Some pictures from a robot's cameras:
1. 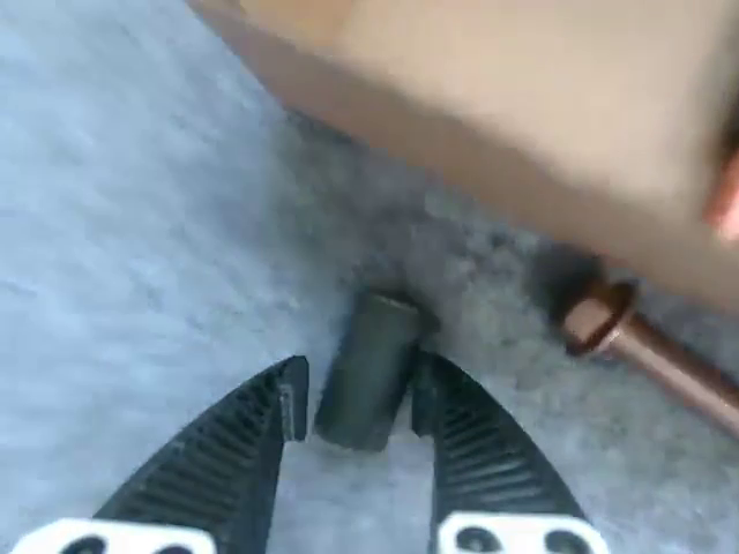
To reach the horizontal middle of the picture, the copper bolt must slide left.
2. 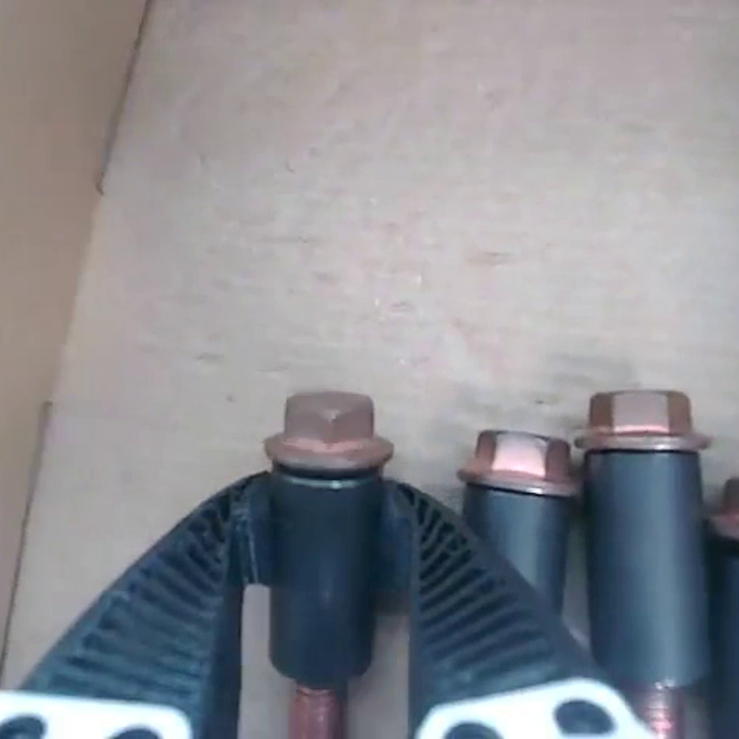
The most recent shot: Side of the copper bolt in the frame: right.
